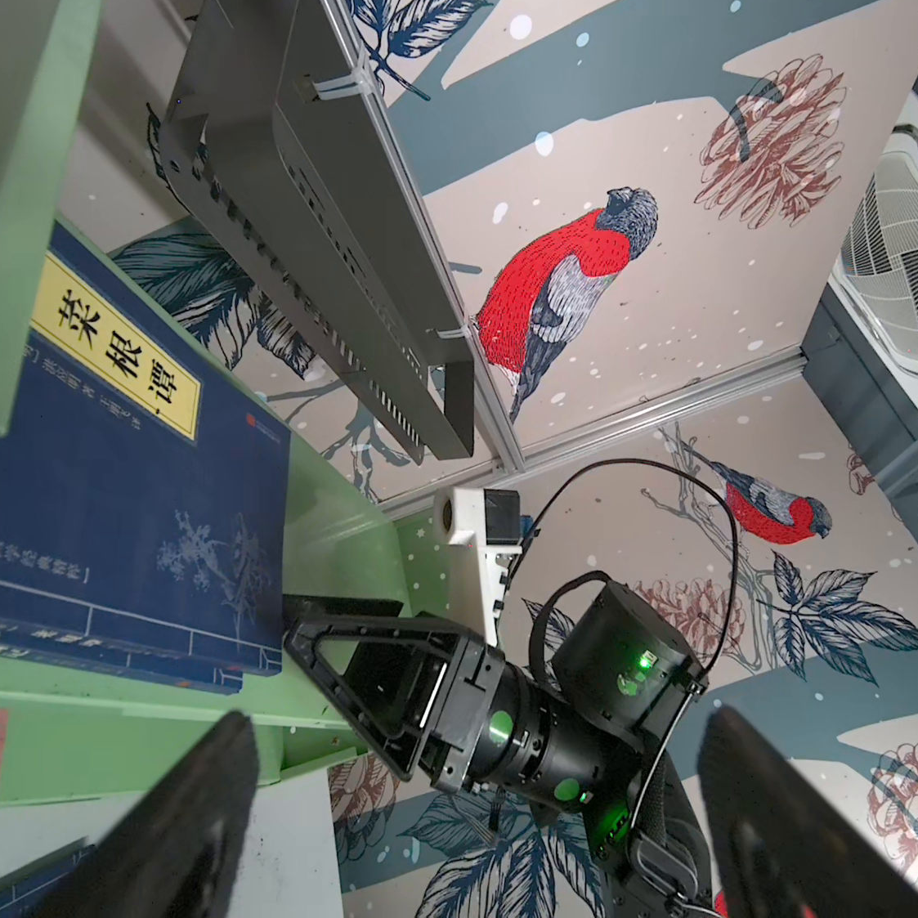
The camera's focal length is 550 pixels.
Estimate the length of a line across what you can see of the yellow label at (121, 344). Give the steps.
Real size ≈ 2.5 cm
Endpoints: (97, 373), (137, 327)
Apparent size = sqrt((137 - 97)^2 + (373 - 327)^2) = 61 px
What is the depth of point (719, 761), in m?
0.09
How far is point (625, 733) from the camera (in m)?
0.30
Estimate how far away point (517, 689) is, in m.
0.31
